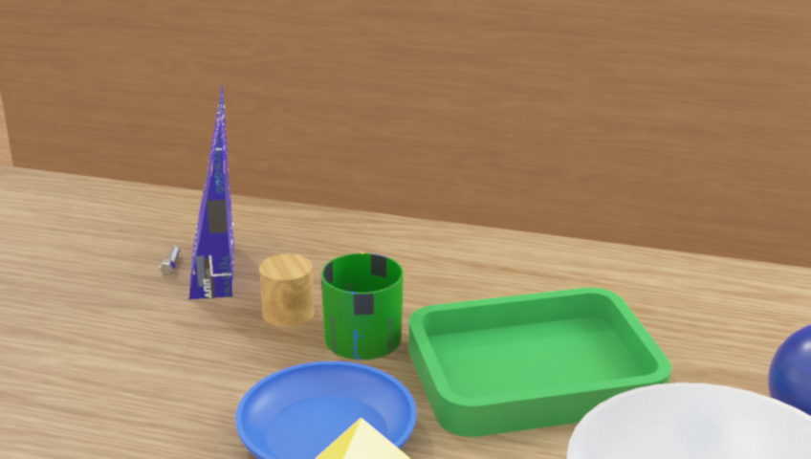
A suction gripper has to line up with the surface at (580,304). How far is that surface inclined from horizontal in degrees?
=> Approx. 90 deg
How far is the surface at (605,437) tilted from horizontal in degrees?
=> Approx. 66 deg
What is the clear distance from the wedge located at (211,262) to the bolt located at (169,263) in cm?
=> Approx. 0.9 cm
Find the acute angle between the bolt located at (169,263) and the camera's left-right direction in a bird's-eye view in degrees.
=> Approx. 86 deg
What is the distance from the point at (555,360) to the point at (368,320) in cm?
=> Approx. 11.5 cm
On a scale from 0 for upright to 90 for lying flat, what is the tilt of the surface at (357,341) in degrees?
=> Approx. 2 deg
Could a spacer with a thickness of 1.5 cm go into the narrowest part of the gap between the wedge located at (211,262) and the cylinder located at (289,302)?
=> Yep
